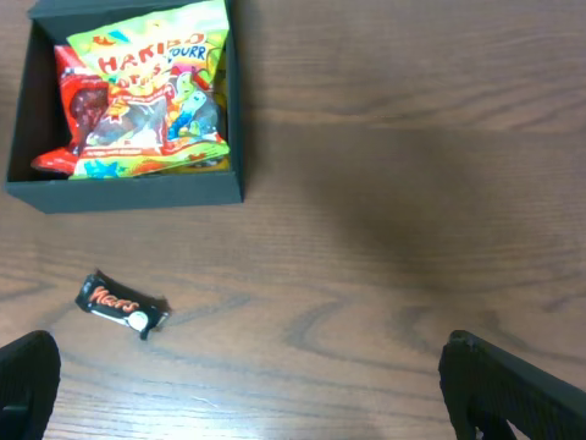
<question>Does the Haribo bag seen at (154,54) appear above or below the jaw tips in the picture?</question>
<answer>above</answer>
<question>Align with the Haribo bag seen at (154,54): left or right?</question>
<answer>left</answer>
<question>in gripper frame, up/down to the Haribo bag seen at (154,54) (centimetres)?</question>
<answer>up by 5.8</answer>
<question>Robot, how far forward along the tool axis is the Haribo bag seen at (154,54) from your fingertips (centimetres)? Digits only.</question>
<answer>30.7</answer>
